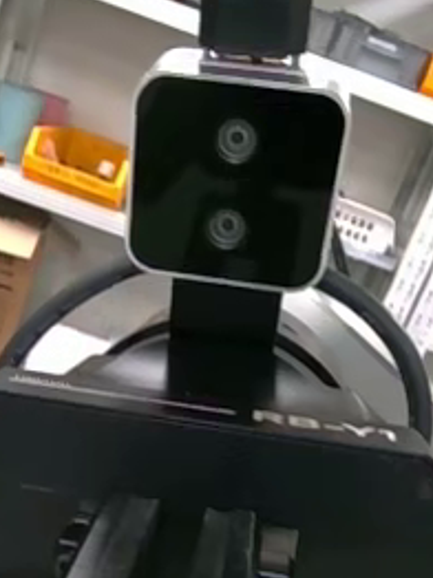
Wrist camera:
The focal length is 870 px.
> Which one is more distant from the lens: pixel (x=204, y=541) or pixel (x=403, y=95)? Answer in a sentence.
Seen from the camera, of pixel (x=204, y=541) and pixel (x=403, y=95) the further one is pixel (x=403, y=95).
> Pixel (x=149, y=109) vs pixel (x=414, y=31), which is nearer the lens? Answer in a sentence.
Pixel (x=149, y=109) and pixel (x=414, y=31) differ in depth, and the closer of them is pixel (x=149, y=109).
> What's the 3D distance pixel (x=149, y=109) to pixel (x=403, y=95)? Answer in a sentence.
The segment joining pixel (x=149, y=109) and pixel (x=403, y=95) has a length of 7.8 feet.
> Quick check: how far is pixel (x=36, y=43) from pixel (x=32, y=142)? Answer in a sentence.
Pixel (x=32, y=142) lies at a distance from pixel (x=36, y=43) of about 1.4 feet.
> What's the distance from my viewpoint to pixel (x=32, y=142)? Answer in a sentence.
From the viewpoint of this photo, pixel (x=32, y=142) is 8.4 feet away.
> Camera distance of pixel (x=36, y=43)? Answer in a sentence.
Pixel (x=36, y=43) has a depth from the camera of 9.3 feet.
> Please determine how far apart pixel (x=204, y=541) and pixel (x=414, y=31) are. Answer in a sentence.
Pixel (x=414, y=31) lies at a distance from pixel (x=204, y=541) of about 9.1 feet.
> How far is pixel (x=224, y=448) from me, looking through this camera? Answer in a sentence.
The image puts pixel (x=224, y=448) at a depth of 0.6 feet.
